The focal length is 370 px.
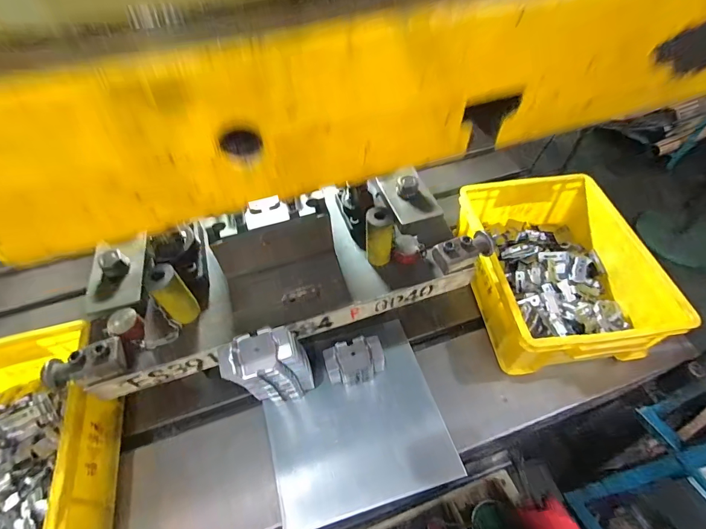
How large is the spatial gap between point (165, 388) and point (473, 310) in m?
0.571

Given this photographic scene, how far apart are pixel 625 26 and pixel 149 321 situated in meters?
0.614

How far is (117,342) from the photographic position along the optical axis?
49.6 cm

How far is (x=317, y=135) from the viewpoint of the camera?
0.199 metres

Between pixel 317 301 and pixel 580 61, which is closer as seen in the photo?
pixel 580 61

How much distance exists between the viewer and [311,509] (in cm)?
51.3

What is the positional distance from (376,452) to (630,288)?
1.693 ft

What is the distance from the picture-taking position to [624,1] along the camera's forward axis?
0.198 meters

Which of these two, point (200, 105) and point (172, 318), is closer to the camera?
point (200, 105)

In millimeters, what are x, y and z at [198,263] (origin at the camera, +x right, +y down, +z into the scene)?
(-247, -1, 590)

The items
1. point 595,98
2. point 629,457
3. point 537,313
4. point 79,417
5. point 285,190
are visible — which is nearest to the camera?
point 285,190

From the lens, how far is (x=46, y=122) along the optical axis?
0.506ft

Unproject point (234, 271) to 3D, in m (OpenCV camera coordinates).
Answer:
(-0.196, 0.012, 0.609)

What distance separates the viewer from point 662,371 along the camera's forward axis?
647mm

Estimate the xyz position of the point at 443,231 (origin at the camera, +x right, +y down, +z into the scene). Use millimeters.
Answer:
(158, -58, 636)

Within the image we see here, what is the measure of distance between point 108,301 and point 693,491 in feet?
3.963

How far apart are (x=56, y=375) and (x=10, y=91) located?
0.478 metres

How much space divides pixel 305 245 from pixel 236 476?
0.378 m

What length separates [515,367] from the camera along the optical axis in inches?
23.78

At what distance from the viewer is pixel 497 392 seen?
59.2 cm

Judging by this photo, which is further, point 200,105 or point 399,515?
point 399,515

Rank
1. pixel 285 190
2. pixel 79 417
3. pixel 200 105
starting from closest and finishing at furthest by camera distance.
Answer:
pixel 200 105, pixel 285 190, pixel 79 417

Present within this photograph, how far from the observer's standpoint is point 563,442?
4.634 feet
